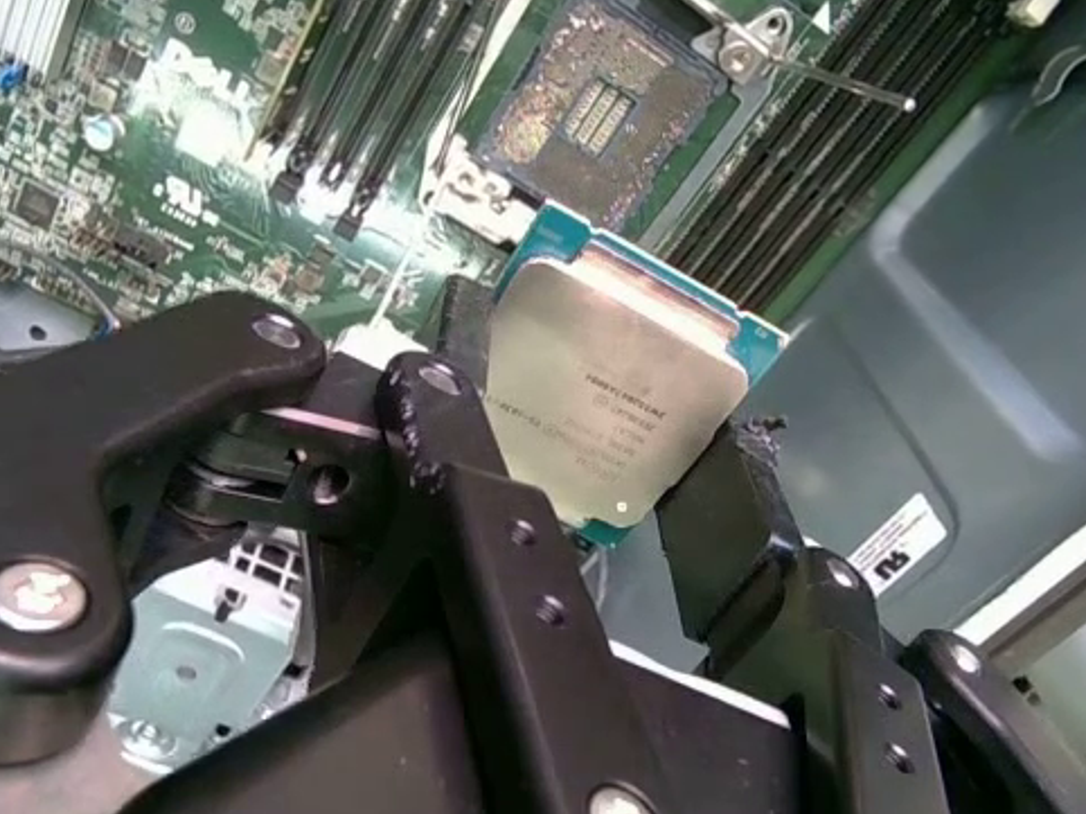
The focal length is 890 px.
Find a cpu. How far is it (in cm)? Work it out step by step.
Location: (611, 391)
Edge pixels: (489, 320), (706, 446)
Apparent size = √((706 - 489)² + (446 - 320)²) = 251 px
Real size ≈ 4.2 cm
Distance from the camera = focal length · real size / apparent size = 890 · 4.2 / 251 = 14.9 cm
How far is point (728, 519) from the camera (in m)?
0.138
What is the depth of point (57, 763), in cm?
6.1
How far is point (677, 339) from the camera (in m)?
0.140
